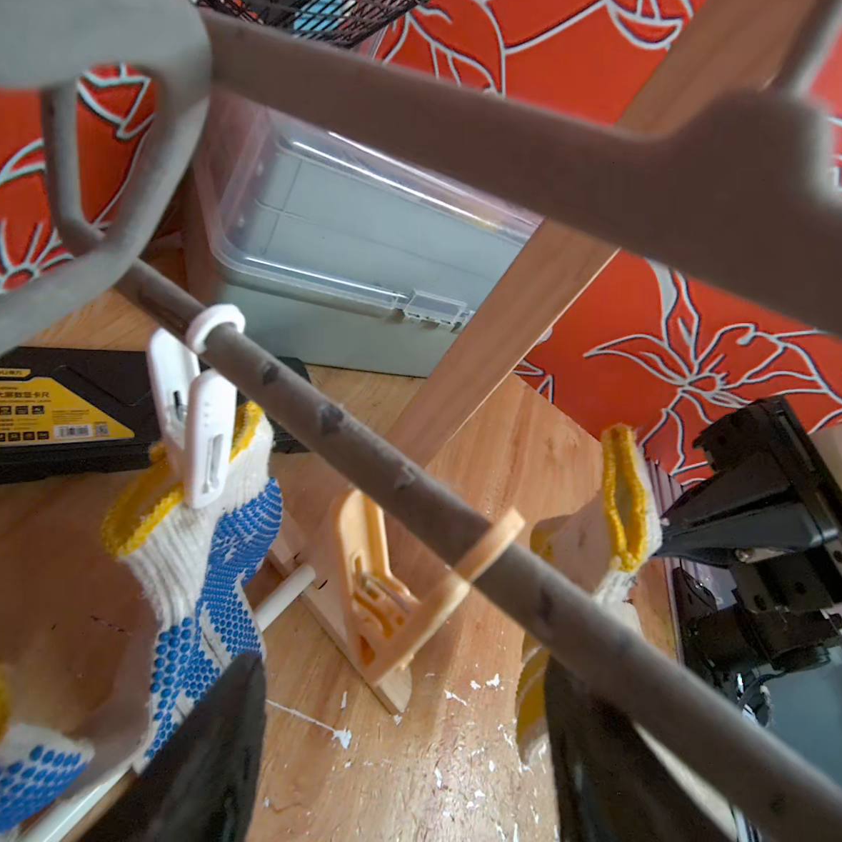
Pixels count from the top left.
What's the left-right separation from the fingertips to the white clip seen at (186, 441)? Roughly is fine. Write numbers in words.
=> Left by seven centimetres
how far forward must the claw go to be level with the white clip seen at (186, 441)
Roughly is fine. Write numbers in words.
=> Seven centimetres
